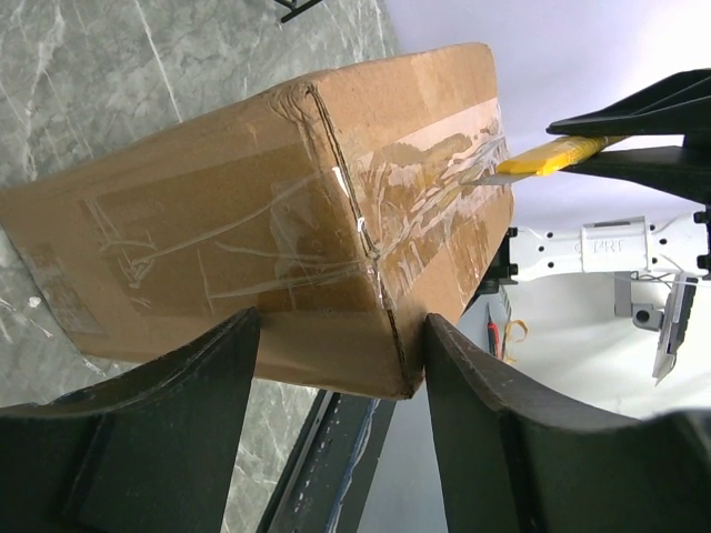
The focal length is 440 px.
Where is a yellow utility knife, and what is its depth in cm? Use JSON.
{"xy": [561, 152], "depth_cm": 20.9}
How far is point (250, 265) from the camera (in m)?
0.14
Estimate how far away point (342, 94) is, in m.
0.11
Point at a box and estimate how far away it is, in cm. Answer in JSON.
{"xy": [307, 202], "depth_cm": 11.6}
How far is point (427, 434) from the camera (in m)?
0.66
